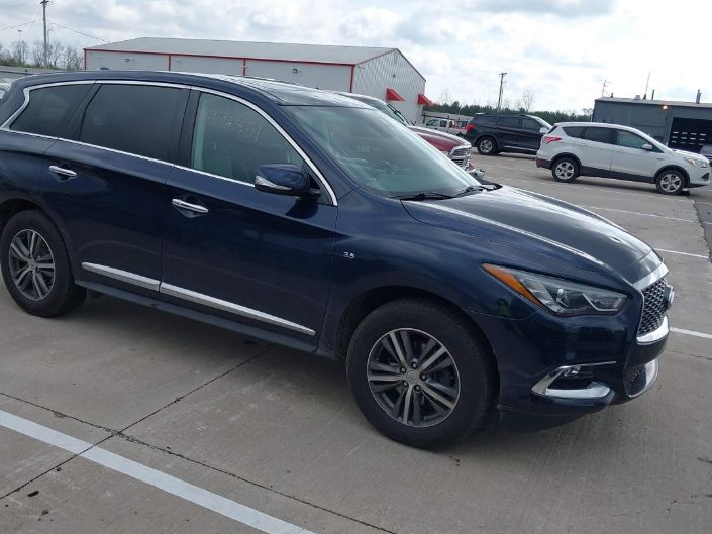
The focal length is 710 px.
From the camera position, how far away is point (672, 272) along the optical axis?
892 cm

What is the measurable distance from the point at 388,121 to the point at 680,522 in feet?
10.3

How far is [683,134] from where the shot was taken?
44.7 meters

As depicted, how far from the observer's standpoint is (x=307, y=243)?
3962mm

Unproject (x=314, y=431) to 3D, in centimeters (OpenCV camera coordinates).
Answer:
(-23, 91, 395)

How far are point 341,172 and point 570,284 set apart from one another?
140cm

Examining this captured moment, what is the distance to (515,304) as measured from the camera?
344 cm

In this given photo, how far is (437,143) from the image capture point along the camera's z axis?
17.0 metres

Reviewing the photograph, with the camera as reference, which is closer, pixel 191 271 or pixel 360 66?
pixel 191 271

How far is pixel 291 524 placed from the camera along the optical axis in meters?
3.10

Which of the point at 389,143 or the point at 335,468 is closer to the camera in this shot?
the point at 335,468

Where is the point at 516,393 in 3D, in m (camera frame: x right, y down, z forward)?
(0.78, 0.61, 3.51)

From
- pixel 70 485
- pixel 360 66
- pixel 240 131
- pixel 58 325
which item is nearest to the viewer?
pixel 70 485

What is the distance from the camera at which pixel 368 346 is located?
3.82m

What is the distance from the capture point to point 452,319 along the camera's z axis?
3.59 meters

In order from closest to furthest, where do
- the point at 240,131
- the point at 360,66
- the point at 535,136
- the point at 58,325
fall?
the point at 240,131, the point at 58,325, the point at 535,136, the point at 360,66

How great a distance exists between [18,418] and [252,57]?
43.8m

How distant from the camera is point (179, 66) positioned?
155 feet

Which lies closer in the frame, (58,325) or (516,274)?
(516,274)

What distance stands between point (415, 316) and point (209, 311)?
4.70 feet

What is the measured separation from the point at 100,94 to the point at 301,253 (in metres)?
2.16

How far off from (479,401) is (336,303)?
0.92 meters

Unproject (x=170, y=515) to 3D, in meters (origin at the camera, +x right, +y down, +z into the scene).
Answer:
(-0.80, 1.07, 3.09)
